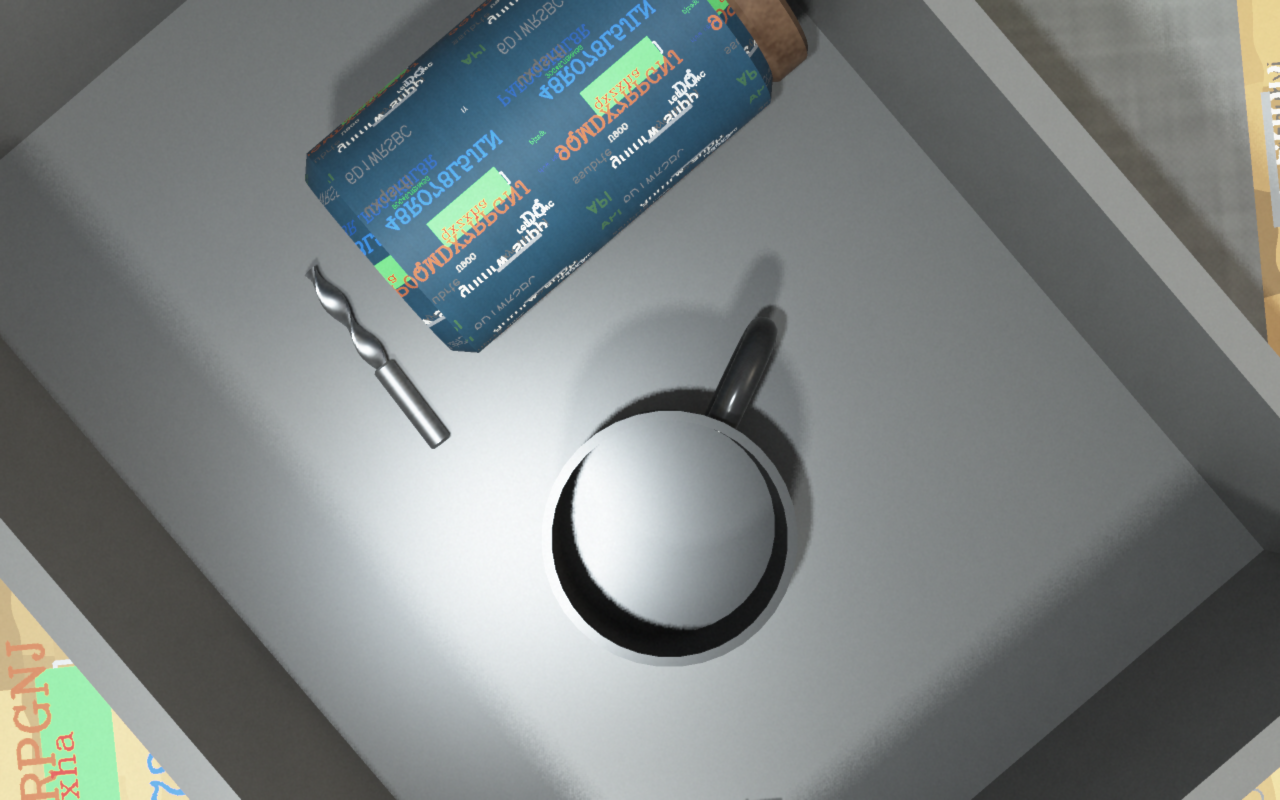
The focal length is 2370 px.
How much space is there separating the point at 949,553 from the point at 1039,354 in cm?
7.4

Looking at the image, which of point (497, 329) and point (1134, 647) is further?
point (1134, 647)

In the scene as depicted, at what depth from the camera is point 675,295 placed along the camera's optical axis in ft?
2.638

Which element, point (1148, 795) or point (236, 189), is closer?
point (1148, 795)

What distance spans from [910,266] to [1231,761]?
229 millimetres

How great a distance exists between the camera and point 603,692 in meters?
0.804

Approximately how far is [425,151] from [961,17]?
0.562 ft

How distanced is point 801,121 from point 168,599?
264mm

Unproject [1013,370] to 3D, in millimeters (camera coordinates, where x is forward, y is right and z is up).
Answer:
(804, 127, 10)

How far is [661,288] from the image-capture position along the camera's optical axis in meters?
0.804

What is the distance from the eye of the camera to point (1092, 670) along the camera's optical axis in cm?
80.4

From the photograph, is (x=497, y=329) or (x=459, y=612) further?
(x=459, y=612)

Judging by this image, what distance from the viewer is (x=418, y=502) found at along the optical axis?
80.4 centimetres

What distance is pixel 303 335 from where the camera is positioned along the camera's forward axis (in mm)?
804

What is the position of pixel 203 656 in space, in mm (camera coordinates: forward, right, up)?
(719, -132, -78)

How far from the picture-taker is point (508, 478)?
2.638ft

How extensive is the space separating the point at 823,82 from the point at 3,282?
28.6 cm

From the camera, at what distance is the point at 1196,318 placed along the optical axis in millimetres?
637

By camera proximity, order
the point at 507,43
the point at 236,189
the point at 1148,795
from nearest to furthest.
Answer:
1. the point at 1148,795
2. the point at 507,43
3. the point at 236,189

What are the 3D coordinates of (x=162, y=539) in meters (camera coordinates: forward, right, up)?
(0.789, -0.159, -0.046)

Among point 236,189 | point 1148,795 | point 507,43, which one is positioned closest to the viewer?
point 1148,795

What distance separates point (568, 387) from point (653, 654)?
0.113 meters

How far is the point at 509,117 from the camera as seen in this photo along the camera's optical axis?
71.1 centimetres
